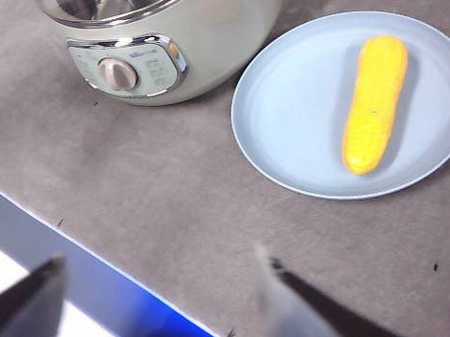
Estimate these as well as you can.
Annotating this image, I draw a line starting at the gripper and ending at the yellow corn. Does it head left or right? right
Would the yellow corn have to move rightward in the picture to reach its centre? no
